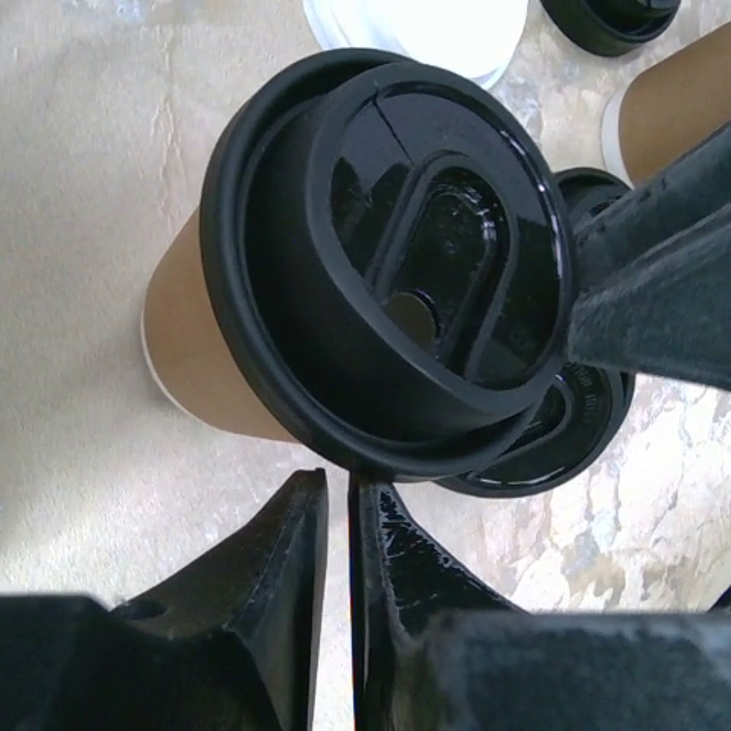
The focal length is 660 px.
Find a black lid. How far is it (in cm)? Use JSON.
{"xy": [386, 252], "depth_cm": 11.8}
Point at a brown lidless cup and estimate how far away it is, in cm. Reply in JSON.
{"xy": [699, 87], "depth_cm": 25.3}
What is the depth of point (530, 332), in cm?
13.0
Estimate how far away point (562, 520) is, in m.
0.294
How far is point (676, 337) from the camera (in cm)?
11.9
